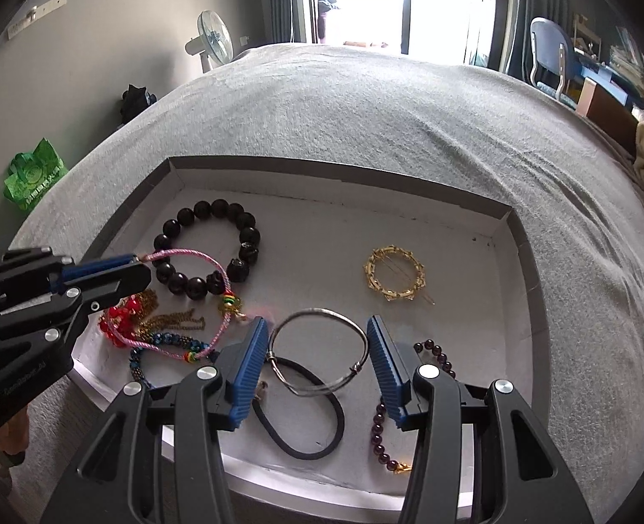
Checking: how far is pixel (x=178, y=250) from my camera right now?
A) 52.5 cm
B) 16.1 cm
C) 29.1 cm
B
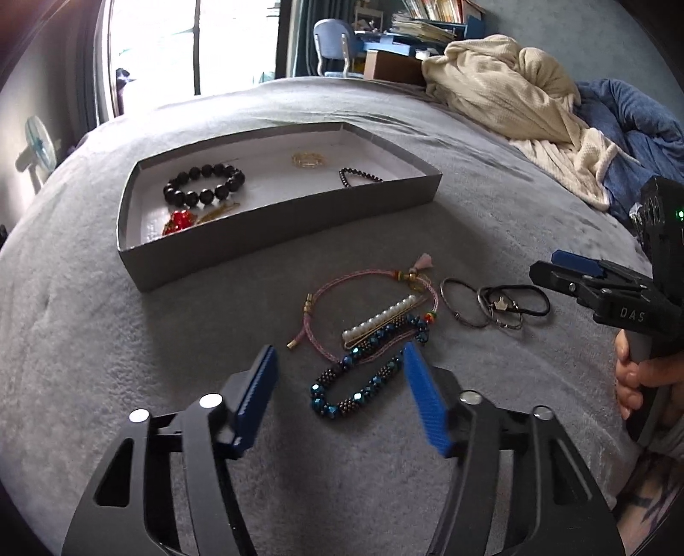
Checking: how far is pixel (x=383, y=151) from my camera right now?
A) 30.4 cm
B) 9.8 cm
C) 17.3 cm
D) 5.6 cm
A
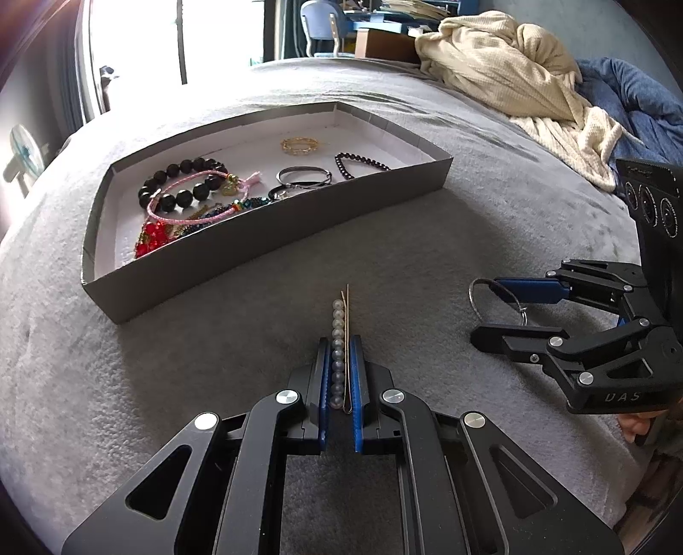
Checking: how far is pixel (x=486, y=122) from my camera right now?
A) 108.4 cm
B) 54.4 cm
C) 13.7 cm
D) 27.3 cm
B
